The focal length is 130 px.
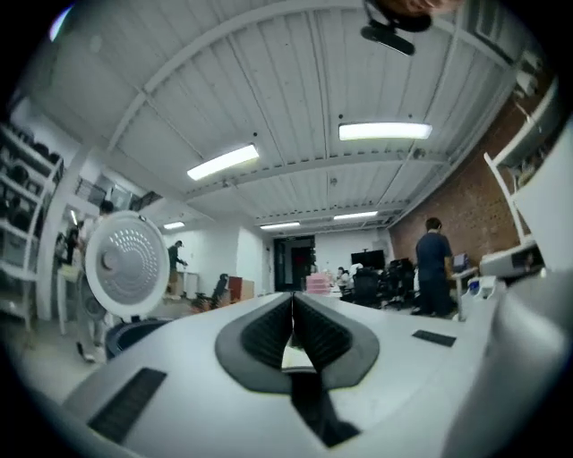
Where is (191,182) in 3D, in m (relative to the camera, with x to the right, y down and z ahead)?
(-2.150, -0.971, 2.459)

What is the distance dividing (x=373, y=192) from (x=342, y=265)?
8.450 feet

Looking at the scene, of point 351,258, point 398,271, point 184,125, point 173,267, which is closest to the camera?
point 184,125

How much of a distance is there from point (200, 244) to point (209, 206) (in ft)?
4.226

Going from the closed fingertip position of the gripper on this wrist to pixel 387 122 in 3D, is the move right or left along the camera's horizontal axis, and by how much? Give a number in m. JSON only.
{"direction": "right", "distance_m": 1.035}

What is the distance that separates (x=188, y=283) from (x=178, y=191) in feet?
8.054

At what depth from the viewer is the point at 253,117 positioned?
4.555 ft

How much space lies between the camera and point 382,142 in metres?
1.655

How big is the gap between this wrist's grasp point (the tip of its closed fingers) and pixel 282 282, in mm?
5029

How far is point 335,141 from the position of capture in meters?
1.760

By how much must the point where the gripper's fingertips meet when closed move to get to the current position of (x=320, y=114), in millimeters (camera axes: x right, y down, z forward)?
(374, -1465, 1263)

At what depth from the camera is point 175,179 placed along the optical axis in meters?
2.267

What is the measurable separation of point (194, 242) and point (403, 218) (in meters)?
6.685

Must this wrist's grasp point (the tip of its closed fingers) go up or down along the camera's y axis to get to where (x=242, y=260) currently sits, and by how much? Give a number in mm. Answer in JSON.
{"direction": "down", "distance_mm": 856}

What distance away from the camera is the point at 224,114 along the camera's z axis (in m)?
1.279

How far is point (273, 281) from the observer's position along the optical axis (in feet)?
15.983

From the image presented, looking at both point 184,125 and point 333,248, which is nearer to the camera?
point 184,125

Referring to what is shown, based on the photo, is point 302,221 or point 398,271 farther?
point 302,221

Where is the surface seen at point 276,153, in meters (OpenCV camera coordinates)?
(-0.225, -1.183, 1.979)

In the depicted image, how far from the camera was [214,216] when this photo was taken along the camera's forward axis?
385.1 cm

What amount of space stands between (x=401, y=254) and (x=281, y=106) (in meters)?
5.099

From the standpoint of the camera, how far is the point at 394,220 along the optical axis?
389.7cm

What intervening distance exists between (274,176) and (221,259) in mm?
2647

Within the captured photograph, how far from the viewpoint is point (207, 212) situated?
139.97 inches

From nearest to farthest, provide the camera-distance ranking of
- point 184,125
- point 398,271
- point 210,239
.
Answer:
1. point 184,125
2. point 398,271
3. point 210,239

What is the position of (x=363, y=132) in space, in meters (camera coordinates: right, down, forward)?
(0.816, -1.055, 1.204)

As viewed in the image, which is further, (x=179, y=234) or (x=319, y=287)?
(x=179, y=234)
